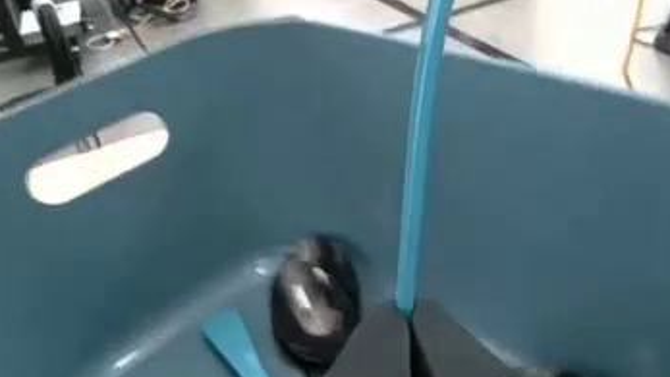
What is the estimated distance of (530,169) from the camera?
0.210 meters

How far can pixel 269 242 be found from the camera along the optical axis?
1.076 feet

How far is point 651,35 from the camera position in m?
2.534

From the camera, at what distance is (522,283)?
0.750ft

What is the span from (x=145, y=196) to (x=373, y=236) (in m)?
0.105

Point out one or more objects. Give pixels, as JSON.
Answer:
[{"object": "teal-handled spoon", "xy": [425, 87]}]

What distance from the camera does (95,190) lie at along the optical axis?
0.263 metres

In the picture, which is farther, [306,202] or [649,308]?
[306,202]

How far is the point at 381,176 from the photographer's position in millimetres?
265

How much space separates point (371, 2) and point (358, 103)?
3.013 meters

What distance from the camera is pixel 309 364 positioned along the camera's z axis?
266mm

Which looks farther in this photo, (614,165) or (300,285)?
(300,285)

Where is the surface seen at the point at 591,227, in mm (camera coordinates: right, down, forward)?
(82, 13, 199)

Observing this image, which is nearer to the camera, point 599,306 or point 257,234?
point 599,306

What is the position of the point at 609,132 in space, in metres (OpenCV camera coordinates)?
(0.081, -0.016, 0.186)

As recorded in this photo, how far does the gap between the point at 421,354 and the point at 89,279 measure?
216 mm

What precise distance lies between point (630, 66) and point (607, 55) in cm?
11.0

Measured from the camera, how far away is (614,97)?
0.594 feet
